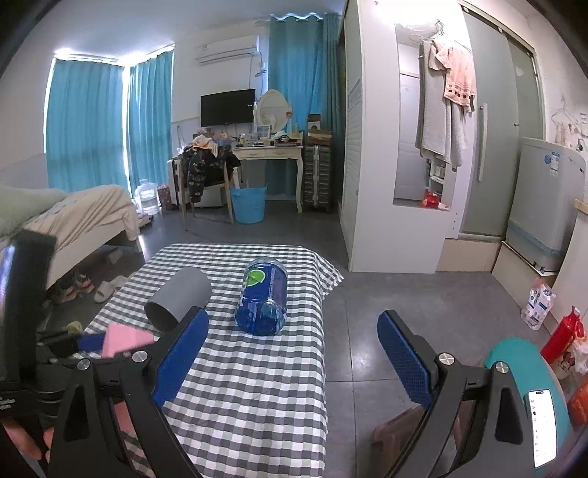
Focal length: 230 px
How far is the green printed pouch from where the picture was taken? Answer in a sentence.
There isn't a green printed pouch in this view.

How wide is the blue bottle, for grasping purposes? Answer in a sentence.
To grasp the blue bottle, the gripper must open about 6.2 centimetres.

